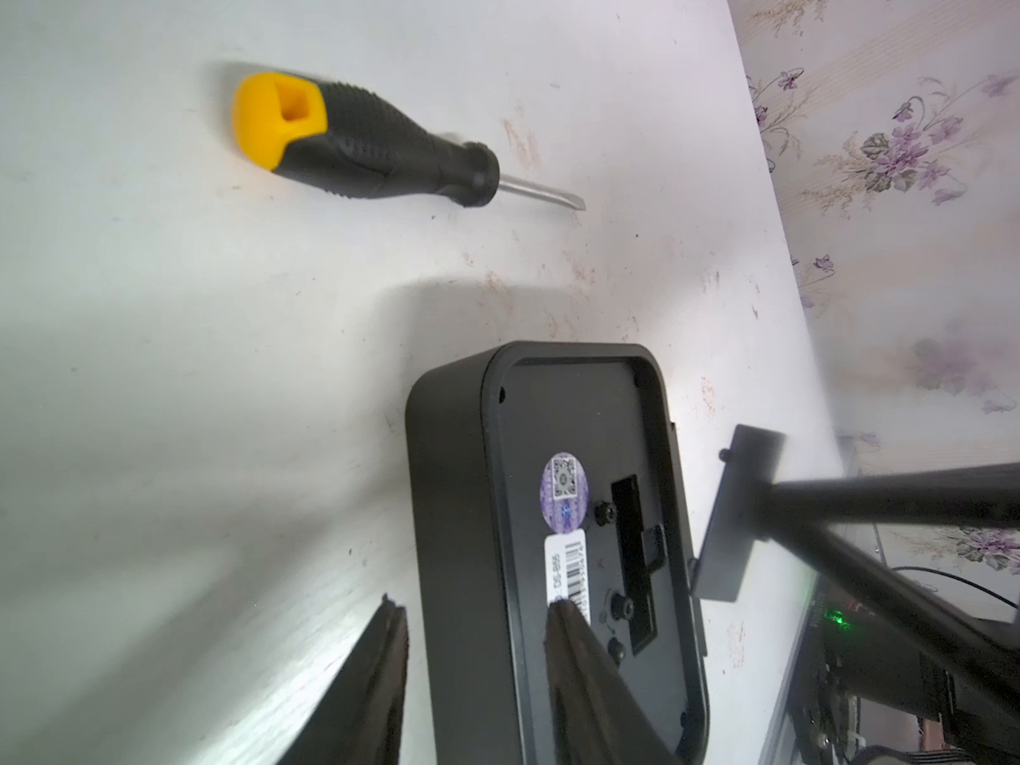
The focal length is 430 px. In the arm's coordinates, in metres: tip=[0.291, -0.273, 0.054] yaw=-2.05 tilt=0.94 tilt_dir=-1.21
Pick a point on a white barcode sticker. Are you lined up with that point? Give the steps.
White barcode sticker: at (567, 567)
Spot straight below the gripper: (382, 579)
Offset right in the picture ≈ 0.038 m
Offset up in the picture ≈ 0.004 m
Picture right, in the arm's axes = (cos(yaw), sin(yaw)) = (cos(-2.05), sin(-2.05)) = (-0.461, -0.887)
Picture up, in the arm's axes = (-sin(yaw), cos(yaw)) = (0.887, -0.461)
Move = offset right · picture right + offset up · picture up = 0.038 · (-0.461, -0.887) + 0.004 · (0.887, -0.461) = (-0.014, -0.036) m
Goal = tip + move = (0.291, -0.273) + (-0.014, -0.036) = (0.277, -0.309) m
Length of the move = √((-0.014)² + (-0.036)²) = 0.039 m
Lined up (within 0.02 m)? 0.039 ≥ 0.02, so no
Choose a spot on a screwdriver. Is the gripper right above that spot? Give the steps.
Screwdriver: at (324, 134)
Spot straight below the gripper: (382, 579)
Offset right in the picture ≈ -0.034 m
Offset up in the picture ≈ 0.105 m
Picture right, in the arm's axes = (cos(yaw), sin(yaw)) = (cos(-2.05), sin(-2.05)) = (-0.461, -0.887)
Picture up, in the arm's axes = (-sin(yaw), cos(yaw)) = (0.887, -0.461)
Move = offset right · picture right + offset up · picture up = -0.034 · (-0.461, -0.887) + 0.105 · (0.887, -0.461) = (0.109, -0.018) m
Goal = tip + move = (0.291, -0.273) + (0.109, -0.018) = (0.400, -0.291) m
Length of the move = √(0.109² + (-0.018)²) = 0.110 m
Lined up (within 0.02 m)? 0.110 ≥ 0.02, so no
